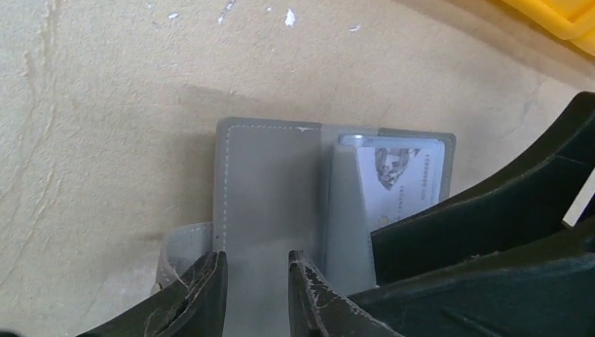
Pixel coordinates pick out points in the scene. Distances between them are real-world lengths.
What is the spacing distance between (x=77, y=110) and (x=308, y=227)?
11.0cm

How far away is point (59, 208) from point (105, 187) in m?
0.018

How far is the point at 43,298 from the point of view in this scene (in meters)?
0.153

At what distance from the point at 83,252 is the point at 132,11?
0.095 meters

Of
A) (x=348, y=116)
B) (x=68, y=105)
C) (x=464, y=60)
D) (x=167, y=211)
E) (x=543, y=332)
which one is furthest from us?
(x=464, y=60)

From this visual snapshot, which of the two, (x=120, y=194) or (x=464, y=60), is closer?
(x=120, y=194)

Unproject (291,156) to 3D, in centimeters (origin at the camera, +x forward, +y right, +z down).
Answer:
(18.8, -0.3, -0.5)

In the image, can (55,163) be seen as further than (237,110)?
No

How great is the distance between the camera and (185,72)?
17.1cm

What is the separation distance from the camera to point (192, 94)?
0.173 m

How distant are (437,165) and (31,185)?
0.196 meters

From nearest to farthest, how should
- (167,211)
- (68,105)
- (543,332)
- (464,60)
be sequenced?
(543,332)
(68,105)
(167,211)
(464,60)

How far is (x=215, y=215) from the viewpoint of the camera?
0.539ft

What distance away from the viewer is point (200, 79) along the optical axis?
0.174 meters

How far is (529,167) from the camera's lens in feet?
0.531

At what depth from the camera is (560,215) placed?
16.1cm

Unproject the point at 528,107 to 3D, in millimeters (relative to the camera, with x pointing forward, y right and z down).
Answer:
(291, 156, -41)

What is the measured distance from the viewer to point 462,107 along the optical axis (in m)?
0.258

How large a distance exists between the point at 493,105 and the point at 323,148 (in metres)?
0.135

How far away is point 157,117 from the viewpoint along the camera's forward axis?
0.167m

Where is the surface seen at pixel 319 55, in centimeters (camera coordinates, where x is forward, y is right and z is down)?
(20.2, 1.0, -5.4)

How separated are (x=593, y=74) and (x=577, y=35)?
99 millimetres

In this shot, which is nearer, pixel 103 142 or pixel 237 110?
pixel 103 142
